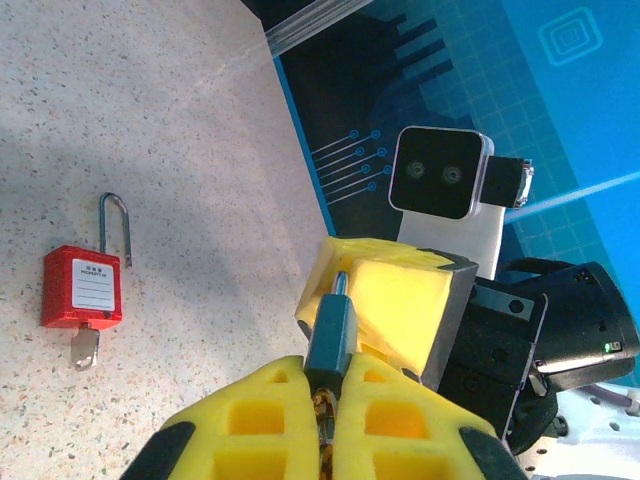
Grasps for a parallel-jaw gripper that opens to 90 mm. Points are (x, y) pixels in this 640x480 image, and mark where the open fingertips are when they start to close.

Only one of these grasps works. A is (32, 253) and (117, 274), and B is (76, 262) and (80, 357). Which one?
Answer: A

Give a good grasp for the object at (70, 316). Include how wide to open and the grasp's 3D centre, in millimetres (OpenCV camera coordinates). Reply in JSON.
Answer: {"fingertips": [[14, 320], [128, 307]], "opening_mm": 72, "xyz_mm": [-148, 45, 237]}

